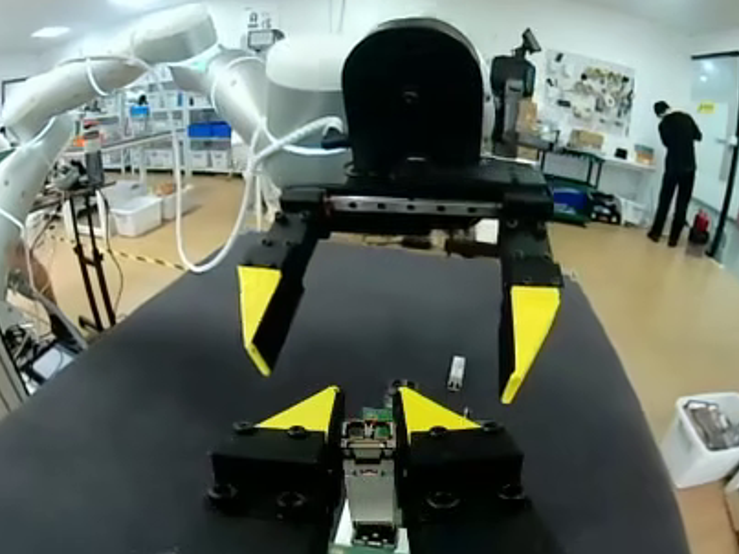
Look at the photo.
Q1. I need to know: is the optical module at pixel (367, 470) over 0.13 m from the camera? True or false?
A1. false

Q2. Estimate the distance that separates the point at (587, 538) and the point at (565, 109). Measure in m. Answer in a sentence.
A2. The straight-line distance between the point at (587, 538) and the point at (565, 109) is 4.510 m.

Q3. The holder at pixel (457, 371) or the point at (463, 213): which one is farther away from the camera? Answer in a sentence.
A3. Between the holder at pixel (457, 371) and the point at (463, 213), the one lying at greater depth is the holder at pixel (457, 371).

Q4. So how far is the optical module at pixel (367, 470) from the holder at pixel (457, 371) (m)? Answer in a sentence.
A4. The direct distance between the optical module at pixel (367, 470) and the holder at pixel (457, 371) works out to 0.340 m.

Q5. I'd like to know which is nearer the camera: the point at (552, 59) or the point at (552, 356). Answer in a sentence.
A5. Checking the point at (552, 59) against the point at (552, 356), the one with less depth is the point at (552, 356).

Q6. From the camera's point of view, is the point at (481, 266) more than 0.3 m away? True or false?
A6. true

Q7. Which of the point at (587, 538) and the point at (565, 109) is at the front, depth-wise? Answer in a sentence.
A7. Of the point at (587, 538) and the point at (565, 109), the shallower in depth is the point at (587, 538).

